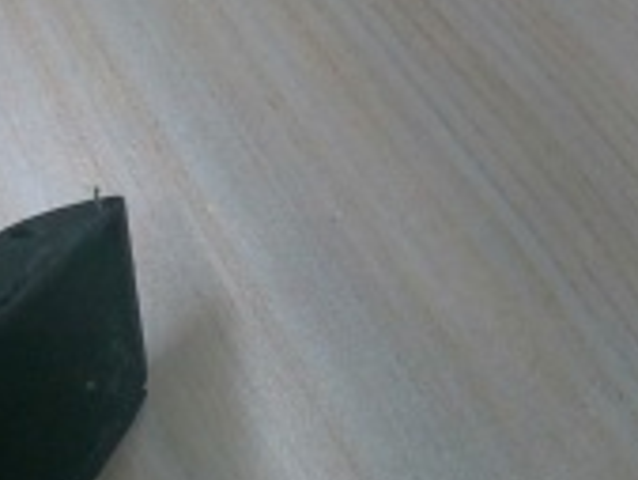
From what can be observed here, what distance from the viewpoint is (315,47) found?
117 mm

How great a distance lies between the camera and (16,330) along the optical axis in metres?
0.069

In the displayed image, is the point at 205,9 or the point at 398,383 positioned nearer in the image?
the point at 398,383

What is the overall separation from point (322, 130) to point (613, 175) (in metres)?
0.039

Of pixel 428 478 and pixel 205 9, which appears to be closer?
pixel 428 478

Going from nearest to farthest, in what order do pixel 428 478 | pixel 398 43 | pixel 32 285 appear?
1. pixel 32 285
2. pixel 428 478
3. pixel 398 43

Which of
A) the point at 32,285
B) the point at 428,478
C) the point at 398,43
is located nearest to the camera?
the point at 32,285

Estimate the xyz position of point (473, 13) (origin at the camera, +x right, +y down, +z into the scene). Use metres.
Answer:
(0.022, -0.033, 0.115)

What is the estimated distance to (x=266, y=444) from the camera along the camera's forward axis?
9.7cm

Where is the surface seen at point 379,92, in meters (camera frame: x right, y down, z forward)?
(0.009, -0.020, 0.113)

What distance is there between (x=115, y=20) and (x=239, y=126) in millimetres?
27

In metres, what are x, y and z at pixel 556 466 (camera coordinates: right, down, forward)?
(0.027, 0.025, 0.091)

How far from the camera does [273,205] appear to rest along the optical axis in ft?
0.356

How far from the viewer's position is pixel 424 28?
115 mm

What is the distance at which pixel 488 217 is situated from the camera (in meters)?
0.103

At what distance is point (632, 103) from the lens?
0.106 meters

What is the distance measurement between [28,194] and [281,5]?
1.69 inches

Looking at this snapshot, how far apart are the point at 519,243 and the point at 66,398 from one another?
0.177 feet

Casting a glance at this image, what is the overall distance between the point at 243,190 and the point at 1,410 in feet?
0.158

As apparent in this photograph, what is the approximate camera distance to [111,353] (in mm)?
83

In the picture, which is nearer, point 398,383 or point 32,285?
point 32,285

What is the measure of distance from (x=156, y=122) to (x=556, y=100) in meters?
0.055

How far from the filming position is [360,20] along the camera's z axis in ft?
0.386
